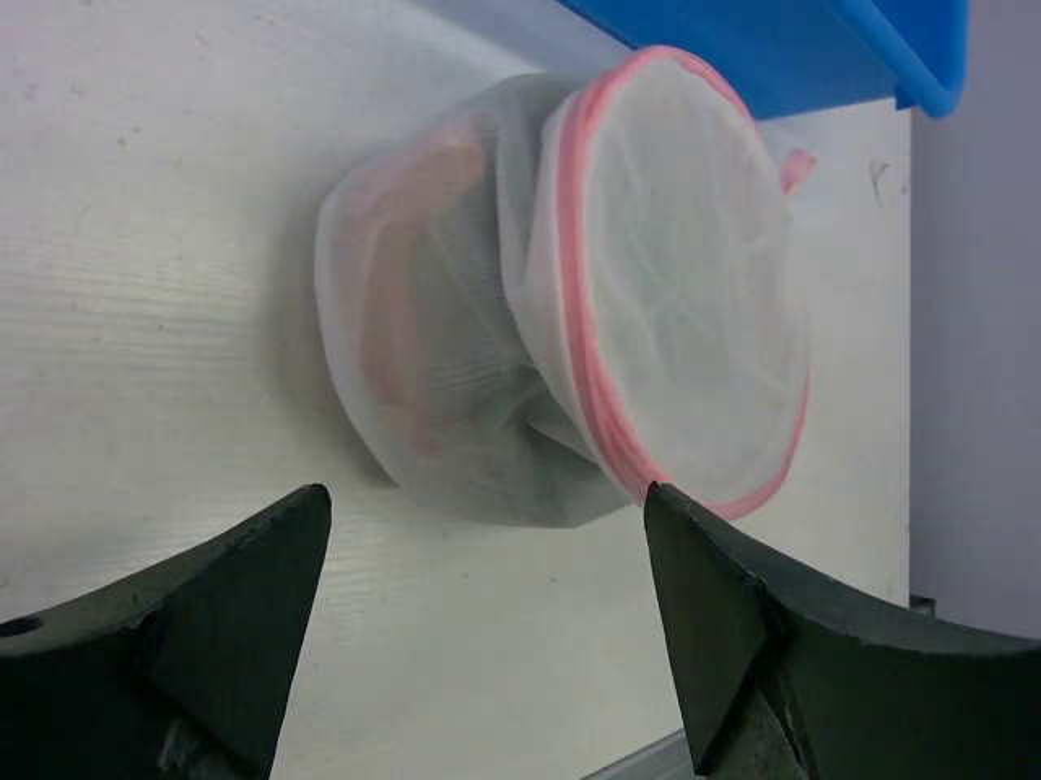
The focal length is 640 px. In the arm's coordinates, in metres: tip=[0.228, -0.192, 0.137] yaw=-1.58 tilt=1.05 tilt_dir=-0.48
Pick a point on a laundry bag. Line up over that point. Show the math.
Laundry bag: at (651, 309)
Spot straight below the gripper: (300, 467)
Offset right in the picture ≈ 0.069 m
Offset up in the picture ≈ 0.055 m
Picture right, in the arm's axes = (cos(yaw), sin(yaw)) = (cos(-1.58), sin(-1.58)) = (-0.009, -1.000)
Picture up, in the arm's axes = (-sin(yaw), cos(yaw)) = (1.000, -0.009)
Move = offset right · picture right + offset up · picture up = 0.069 · (-0.009, -1.000) + 0.055 · (1.000, -0.009) = (0.054, -0.069) m
New position = tip + move = (0.228, -0.192) + (0.054, -0.069) = (0.282, -0.261) m
Length of the move = √(0.054² + (-0.069)²) = 0.088 m
Lined up already (within 0.02 m)? 0.088 ≥ 0.02, so no
